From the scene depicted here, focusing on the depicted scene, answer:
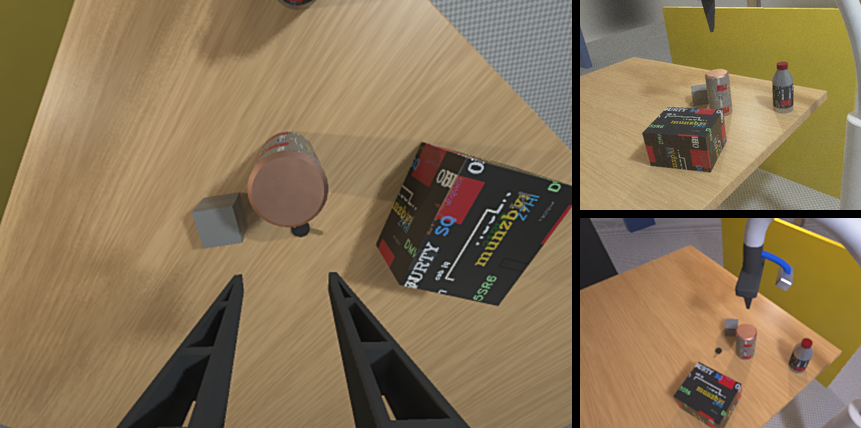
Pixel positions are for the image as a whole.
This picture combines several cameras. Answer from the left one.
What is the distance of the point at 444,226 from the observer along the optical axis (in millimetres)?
265

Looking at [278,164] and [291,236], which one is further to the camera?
[291,236]

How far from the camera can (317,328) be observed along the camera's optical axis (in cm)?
44.0

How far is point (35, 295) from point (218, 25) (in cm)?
47.1

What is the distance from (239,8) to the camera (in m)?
0.267

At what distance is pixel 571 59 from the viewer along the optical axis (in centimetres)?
84.6

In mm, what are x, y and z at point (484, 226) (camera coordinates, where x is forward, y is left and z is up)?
(265, -195, -13)

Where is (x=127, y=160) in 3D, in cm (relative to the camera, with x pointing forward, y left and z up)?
(32.9, 19.3, 6.5)

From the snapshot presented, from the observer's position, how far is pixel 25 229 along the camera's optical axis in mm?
369

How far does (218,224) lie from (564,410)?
0.755 metres

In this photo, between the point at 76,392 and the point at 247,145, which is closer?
the point at 247,145

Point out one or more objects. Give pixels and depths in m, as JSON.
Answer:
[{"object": "box", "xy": [469, 224], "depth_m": 0.264}, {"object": "cube", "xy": [220, 219], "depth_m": 0.308}, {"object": "key", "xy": [305, 231], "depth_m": 0.364}, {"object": "can", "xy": [287, 182], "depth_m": 0.213}]

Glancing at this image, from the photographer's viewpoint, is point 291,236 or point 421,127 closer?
point 421,127

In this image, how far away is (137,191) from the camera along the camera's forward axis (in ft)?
1.133

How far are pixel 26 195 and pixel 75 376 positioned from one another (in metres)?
0.353

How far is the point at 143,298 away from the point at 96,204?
6.32 inches

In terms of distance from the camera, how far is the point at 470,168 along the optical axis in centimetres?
24.2

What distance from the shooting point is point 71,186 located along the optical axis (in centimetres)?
34.3
